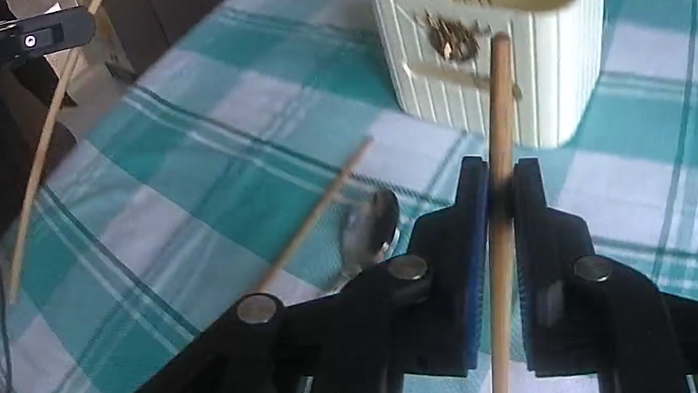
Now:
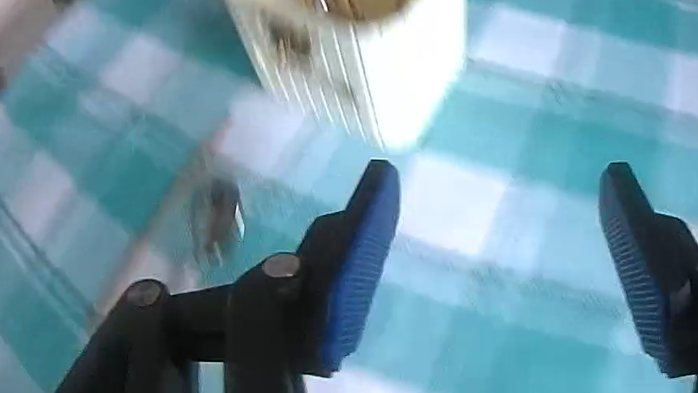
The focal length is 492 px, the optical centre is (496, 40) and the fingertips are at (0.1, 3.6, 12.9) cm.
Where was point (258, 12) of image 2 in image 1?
[418, 18]
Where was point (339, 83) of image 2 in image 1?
[504, 82]
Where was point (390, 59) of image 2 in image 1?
[560, 46]
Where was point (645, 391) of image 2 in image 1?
out of view
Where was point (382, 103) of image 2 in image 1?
[547, 98]
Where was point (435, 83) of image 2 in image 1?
[583, 87]
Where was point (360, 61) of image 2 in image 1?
[534, 52]
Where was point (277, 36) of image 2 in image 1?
[438, 41]
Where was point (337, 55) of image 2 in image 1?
[509, 50]
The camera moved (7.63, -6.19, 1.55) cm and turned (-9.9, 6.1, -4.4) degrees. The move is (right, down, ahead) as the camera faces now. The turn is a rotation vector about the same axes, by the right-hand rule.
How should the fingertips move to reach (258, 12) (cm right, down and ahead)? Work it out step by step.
In image 1: (418, 18)
Lens distortion: too large to triangulate
Estimated depth ≈ 30.7 cm
Right of the camera ≈ -16.3 cm
Down from the camera ≈ -1.9 cm
Offset = (right, down, depth) - fingertips = (-16.3, -1.9, 30.7) - (0.1, 3.6, 12.9) = (-16.4, -5.5, 17.8) cm
Between the fingers? no
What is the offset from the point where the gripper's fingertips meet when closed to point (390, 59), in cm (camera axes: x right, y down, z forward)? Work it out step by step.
In image 1: (560, 46)
Lens distortion: small
Corrected for the turn = (560, 46) rotated by (9.9, -6.1, 4.4) degrees = (510, -36)
Shift in x = 510 - 390 = 120 px
Pixels from centre = 510 - 496 = 14 px
Depth = (focal length · move right - pixels from centre · move ahead) / shift = (492 · 7.63 - 14 · 1.55) / 120 = (3753.96 - 21.7) / 120 = 3732.26 / 120 = 31.1 cm
Right of the camera = (x - centre x) · depth / focal length = (390 - 496) · 31.1 / 492 = -6.7 cm
Down from the camera = (y - centre y) · depth / focal length = (59 - 40) · 31.1 / 492 = 1.2 cm
Offset = (right, down, depth) - fingertips = (-6.7, 1.2, 31.1) - (0.1, 3.6, 12.9) = (-6.8, -2.4, 18.2) cm
Between the fingers? no
